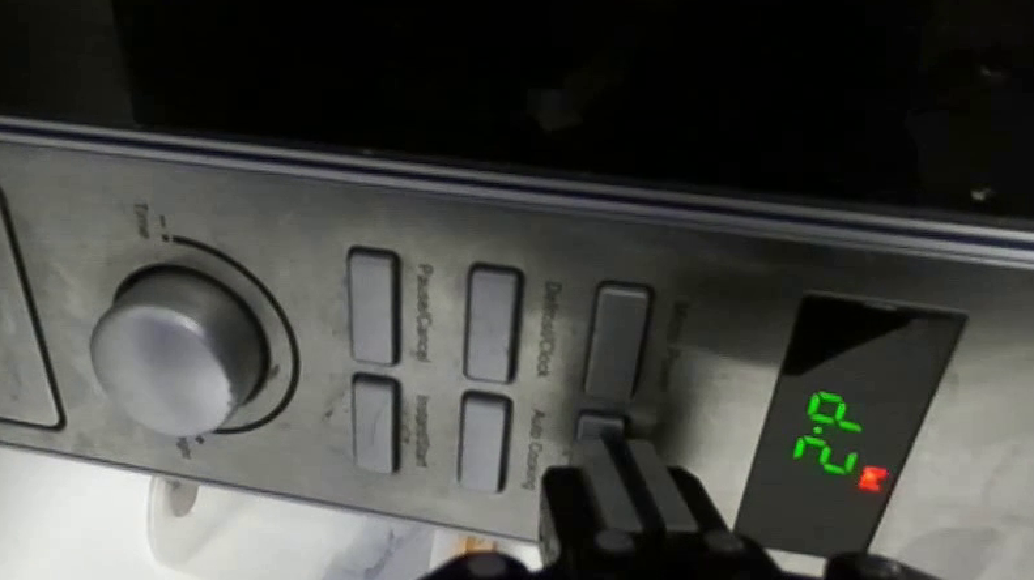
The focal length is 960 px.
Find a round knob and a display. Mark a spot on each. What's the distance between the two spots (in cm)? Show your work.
Round knob: at (181, 352), depth ≈ 17.4 cm
Display: at (847, 431), depth ≈ 15.9 cm
Difference across the image ≈ 11.6 cm
Depth difference = 17.4 - 15.9 = 1.5 cm
Straight-line distance = √(difference across the image² + depth difference²) = √(11.6² + 1.5²) = 11.7 cm
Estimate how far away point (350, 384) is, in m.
0.181
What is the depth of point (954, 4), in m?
0.121
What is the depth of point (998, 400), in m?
0.150
